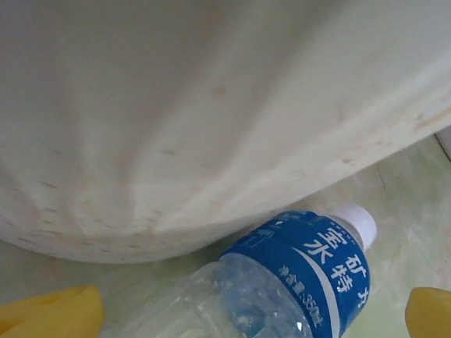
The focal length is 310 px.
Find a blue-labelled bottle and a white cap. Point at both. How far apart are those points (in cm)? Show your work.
Blue-labelled bottle: pixel (266, 310), depth ≈ 11.3 cm
White cap: pixel (353, 214), depth ≈ 17.8 cm
Difference across the image ≈ 6.2 cm
Depth difference = 17.8 − 11.3 = 6.5 cm
Total distance = √(difference across the image² + depth difference²) = √(6.2² + 6.5²) = 9.0 cm
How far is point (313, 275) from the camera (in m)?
0.12
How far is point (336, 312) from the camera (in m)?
0.12
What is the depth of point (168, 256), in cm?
15.2
